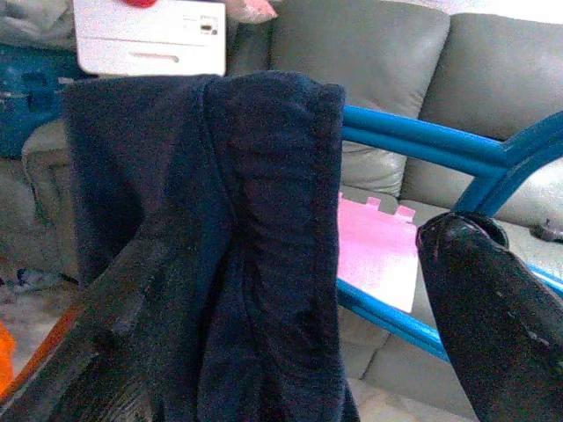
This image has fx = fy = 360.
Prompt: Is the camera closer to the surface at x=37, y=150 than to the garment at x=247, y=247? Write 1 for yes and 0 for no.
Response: 0

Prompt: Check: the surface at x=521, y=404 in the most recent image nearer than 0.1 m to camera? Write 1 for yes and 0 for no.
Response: 1

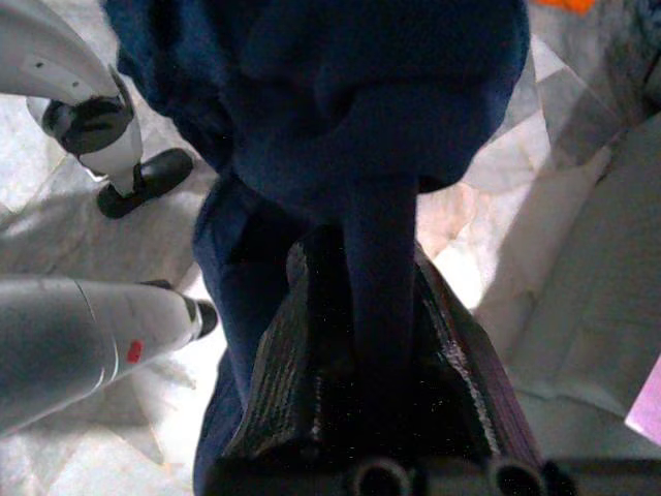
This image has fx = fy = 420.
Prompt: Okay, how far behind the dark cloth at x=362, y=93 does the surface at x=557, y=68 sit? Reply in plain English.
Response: Depth difference is 0.899 m.

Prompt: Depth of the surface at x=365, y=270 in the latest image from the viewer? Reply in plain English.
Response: 0.062 m or so.

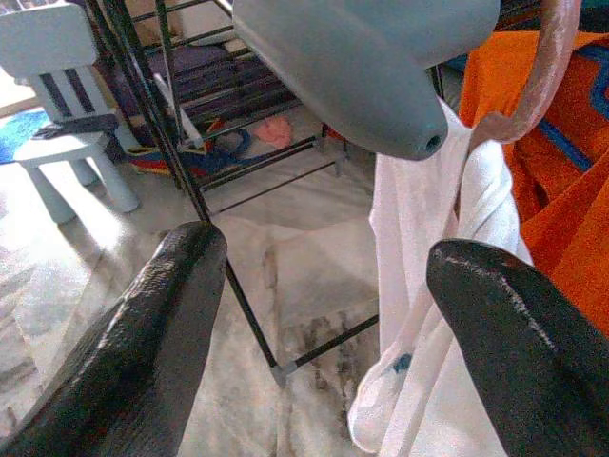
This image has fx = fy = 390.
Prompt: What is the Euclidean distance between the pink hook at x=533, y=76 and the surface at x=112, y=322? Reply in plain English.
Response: I get 0.144 m.

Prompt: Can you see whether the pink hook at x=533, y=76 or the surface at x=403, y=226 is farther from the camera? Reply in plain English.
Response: The farther one is the surface at x=403, y=226.

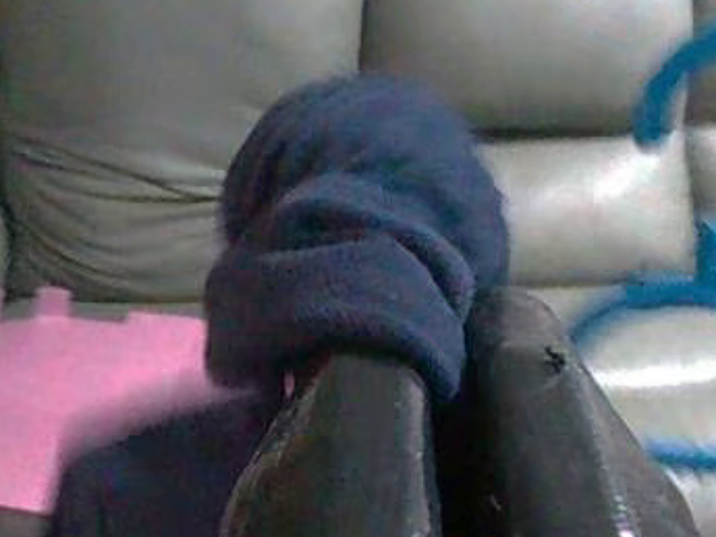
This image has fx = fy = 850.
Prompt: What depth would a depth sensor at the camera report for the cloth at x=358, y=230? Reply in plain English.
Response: It's 0.093 m away.

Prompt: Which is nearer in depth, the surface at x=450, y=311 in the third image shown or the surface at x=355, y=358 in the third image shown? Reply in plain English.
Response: the surface at x=450, y=311 in the third image shown

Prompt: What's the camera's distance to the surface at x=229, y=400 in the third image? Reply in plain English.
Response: Roughly 0.800 m.

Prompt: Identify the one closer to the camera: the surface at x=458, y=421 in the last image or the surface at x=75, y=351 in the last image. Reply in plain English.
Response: Pretty sure it's the surface at x=458, y=421 in the last image.

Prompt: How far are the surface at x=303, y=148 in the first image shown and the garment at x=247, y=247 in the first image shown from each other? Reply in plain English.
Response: Looks like 0.036 m.

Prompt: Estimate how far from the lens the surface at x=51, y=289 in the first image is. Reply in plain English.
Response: 1.042 m, roughly.

